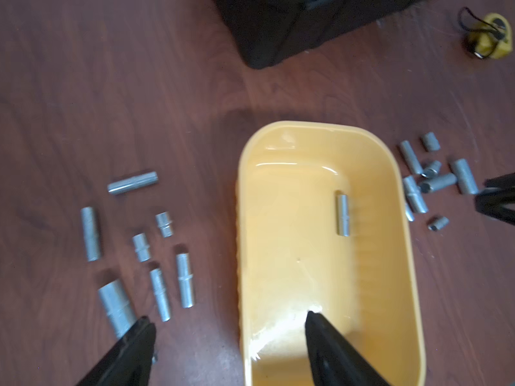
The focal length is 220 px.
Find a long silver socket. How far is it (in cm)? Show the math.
Position in the image: (148, 179)
Edge pixels: (108, 190), (157, 176)
Apparent size = √((157 − 108)² + (190 − 176)²) = 51 px
Actual size ≈ 4.8 cm
Depth = focal length × actual size ÷ apparent size = 220 × 4.8 ÷ 51 = 20.7 cm
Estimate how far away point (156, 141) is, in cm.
23.5
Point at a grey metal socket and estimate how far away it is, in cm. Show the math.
Position in the image: (459, 166)
Edge pixels: (456, 160), (471, 194)
Apparent size = √((471 − 456)² + (194 − 160)²) = 37 px
Actual size ≈ 5.0 cm
Depth = focal length × actual size ÷ apparent size = 220 × 5.0 ÷ 37 = 29.7 cm
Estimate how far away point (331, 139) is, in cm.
23.2
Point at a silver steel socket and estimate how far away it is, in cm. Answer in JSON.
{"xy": [88, 213], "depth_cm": 20.3}
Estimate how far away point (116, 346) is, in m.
0.073
